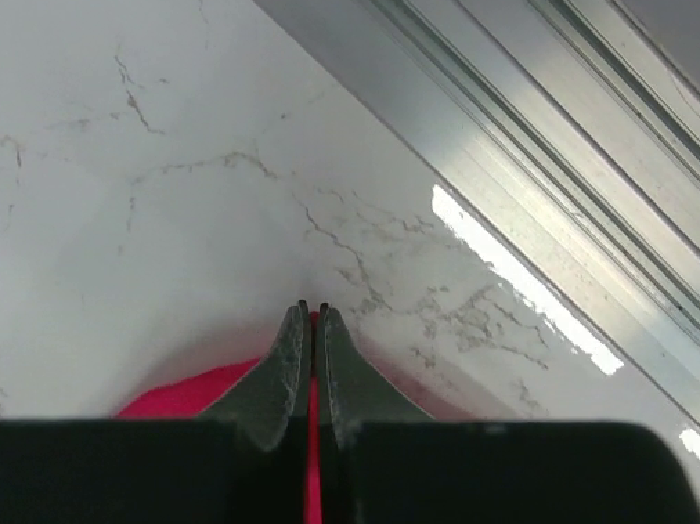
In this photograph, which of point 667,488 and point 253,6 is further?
point 253,6

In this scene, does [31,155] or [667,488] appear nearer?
[667,488]

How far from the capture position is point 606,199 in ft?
0.50

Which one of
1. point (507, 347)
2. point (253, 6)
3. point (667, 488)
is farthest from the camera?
point (507, 347)

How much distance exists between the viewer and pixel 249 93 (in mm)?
142

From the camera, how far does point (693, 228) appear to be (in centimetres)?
15.6

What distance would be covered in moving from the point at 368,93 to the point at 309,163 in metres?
0.03

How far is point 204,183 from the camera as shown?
149 millimetres

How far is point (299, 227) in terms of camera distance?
5.97 inches

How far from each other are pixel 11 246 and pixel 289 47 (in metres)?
0.10

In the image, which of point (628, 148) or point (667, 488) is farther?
point (628, 148)

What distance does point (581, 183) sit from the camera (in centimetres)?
15.2

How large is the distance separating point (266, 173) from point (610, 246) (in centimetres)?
10.0

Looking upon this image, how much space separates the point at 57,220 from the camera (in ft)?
0.50

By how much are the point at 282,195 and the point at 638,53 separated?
0.342ft

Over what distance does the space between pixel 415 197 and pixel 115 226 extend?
0.09m

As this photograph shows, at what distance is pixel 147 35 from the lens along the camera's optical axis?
0.453ft

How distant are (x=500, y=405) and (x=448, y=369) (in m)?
0.02

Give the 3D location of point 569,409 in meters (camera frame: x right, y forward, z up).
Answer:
(0.065, 0.165, -0.044)

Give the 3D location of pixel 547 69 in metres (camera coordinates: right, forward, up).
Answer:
(0.053, 0.147, 0.052)

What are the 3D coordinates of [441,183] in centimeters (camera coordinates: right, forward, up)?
(2.5, 14.8, 2.1)

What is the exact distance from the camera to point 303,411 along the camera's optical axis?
8.1 centimetres

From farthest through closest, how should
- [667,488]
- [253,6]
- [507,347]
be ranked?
[507,347], [253,6], [667,488]
